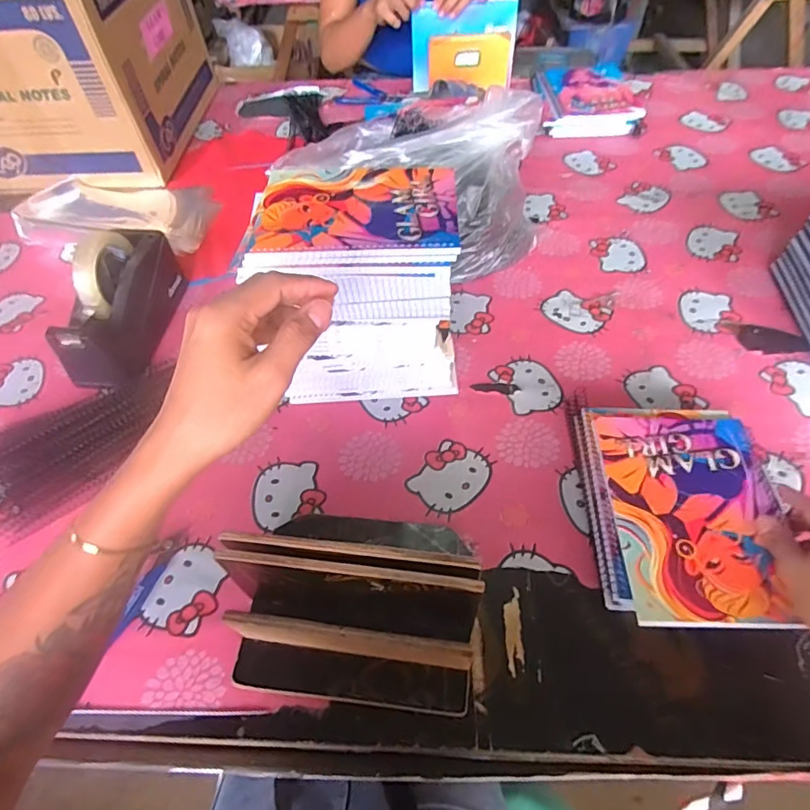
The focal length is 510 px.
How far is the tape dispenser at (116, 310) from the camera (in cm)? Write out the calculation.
Opposite edges: (116, 231), (116, 387)
Real size ≈ 19.1 cm
Apparent size = 387 - 231 = 156 px
Distance = focal length · real size / apparent size = 510 · 19.1 / 156 = 62.4 cm
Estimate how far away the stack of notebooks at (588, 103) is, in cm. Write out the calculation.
Opposite edges: (535, 91), (634, 92)
Real size ≈ 19.8 cm
Apparent size = √((634 - 535)² + (92 - 91)²) = 99 px
Distance = focal length · real size / apparent size = 510 · 19.8 / 99 = 102.0 cm
